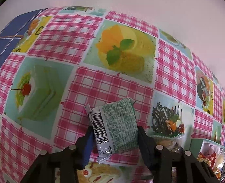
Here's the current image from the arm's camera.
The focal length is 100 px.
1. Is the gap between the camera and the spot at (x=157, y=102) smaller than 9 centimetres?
no
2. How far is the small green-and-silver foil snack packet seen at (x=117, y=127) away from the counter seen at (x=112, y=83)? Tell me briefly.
My estimate is 6.6 centimetres.
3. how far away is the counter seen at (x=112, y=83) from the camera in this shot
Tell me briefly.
Roughly 14.4 centimetres from the viewpoint.
